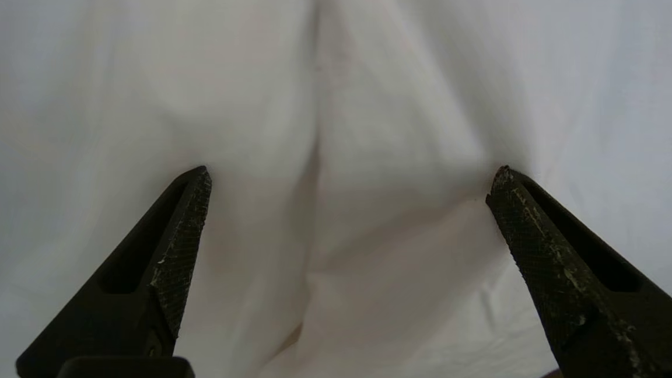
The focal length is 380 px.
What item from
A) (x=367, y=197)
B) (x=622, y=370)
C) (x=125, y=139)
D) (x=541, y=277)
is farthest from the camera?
(x=367, y=197)

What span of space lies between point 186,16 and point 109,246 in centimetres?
8.3

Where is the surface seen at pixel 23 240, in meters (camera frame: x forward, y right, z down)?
(0.117, -0.099, 0.016)

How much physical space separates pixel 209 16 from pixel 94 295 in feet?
0.317

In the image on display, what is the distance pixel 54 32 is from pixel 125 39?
0.062 feet

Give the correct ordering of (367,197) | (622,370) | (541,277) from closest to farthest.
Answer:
(622,370), (541,277), (367,197)

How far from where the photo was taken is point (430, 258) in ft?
0.525

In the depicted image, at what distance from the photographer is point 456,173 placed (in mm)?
147

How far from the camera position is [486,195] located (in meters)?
0.153

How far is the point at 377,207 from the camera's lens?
148mm

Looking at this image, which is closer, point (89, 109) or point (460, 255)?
point (89, 109)

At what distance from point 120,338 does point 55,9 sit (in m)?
0.103

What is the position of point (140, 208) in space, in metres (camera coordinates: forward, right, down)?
(0.129, -0.068, 0.007)

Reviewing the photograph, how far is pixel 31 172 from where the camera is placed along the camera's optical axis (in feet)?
0.371

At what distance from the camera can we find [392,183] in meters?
0.144

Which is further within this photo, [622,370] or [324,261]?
[324,261]

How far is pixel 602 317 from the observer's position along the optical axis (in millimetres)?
73

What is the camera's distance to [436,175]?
145 mm

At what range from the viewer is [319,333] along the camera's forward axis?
0.534ft

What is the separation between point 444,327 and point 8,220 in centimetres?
16.9

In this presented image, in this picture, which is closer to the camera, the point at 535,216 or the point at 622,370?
the point at 622,370

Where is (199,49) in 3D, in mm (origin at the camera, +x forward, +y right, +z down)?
(129, -47, -48)

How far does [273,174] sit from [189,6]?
0.063m
